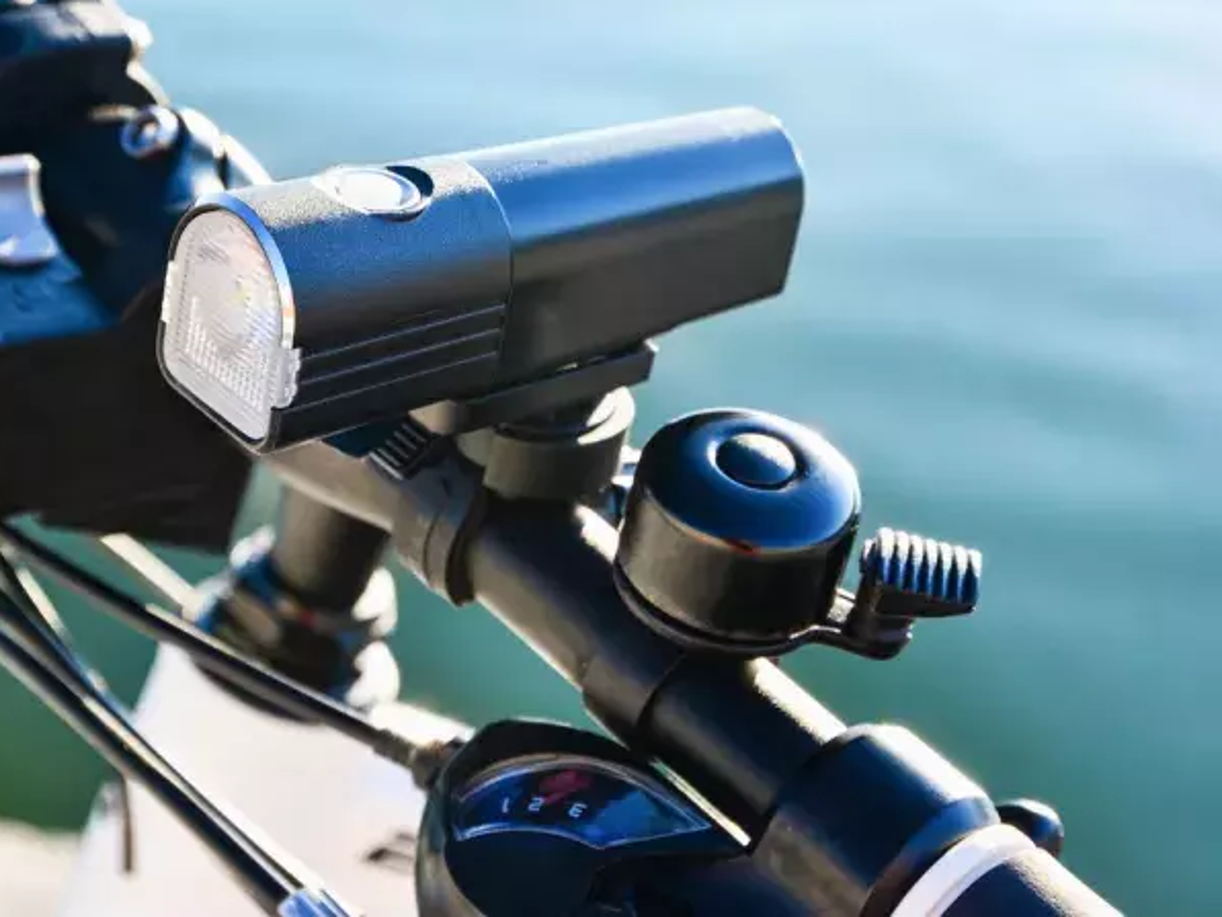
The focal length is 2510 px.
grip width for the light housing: 3.4 centimetres.
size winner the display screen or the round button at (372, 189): The display screen.
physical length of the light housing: 9.4 centimetres.
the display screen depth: 37.4 centimetres.
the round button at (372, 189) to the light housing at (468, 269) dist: 1.8 centimetres.
